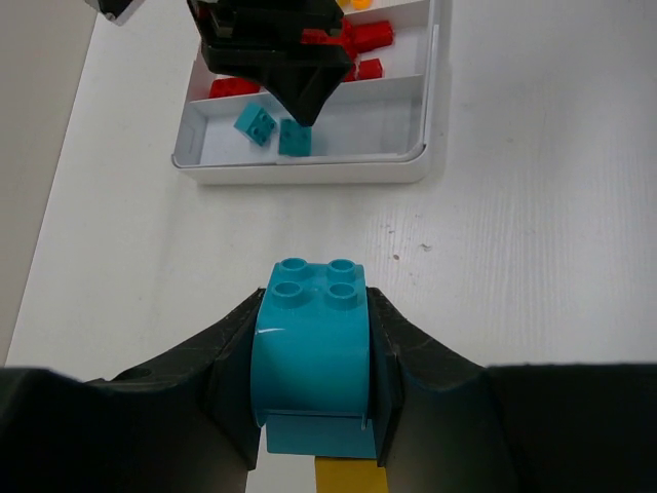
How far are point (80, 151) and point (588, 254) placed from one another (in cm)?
60.6

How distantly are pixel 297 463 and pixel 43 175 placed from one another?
0.494m

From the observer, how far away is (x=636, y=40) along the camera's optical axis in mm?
338

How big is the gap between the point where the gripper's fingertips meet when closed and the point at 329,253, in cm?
24.0

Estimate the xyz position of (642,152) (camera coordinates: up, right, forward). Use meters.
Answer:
(0.080, 0.249, 0.318)

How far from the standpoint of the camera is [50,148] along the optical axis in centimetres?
54.2

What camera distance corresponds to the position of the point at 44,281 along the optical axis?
1.678 ft

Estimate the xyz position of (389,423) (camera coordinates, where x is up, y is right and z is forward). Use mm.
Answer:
(-33, 11, 77)

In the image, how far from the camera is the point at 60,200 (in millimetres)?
535

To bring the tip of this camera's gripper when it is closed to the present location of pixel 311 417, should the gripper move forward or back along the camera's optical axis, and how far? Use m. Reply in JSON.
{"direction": "back", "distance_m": 0.038}

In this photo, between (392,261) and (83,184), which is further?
(83,184)

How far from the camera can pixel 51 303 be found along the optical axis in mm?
499

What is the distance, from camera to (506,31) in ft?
1.236

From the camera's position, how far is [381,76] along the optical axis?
1.302 feet

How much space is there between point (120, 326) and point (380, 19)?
1.425ft

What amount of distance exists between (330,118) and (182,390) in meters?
0.387

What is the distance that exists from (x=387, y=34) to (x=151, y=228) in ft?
1.103

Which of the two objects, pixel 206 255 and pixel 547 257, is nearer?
pixel 547 257

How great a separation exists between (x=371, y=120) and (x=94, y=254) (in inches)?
14.56

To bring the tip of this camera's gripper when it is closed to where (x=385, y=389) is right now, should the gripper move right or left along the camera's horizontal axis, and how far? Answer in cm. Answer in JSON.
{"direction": "right", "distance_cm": 1.7}

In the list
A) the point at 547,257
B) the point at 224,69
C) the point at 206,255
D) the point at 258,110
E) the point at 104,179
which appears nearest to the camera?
the point at 224,69

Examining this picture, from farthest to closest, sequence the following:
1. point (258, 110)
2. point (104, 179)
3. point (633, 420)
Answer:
1. point (104, 179)
2. point (258, 110)
3. point (633, 420)

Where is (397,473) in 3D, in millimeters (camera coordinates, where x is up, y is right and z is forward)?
(-41, 12, 73)

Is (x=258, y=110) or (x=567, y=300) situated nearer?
(x=567, y=300)

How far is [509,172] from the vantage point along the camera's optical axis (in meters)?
0.349

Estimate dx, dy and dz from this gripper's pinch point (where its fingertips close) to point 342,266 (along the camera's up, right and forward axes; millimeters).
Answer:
(11, 10, -13)

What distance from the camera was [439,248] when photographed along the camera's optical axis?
1.164ft
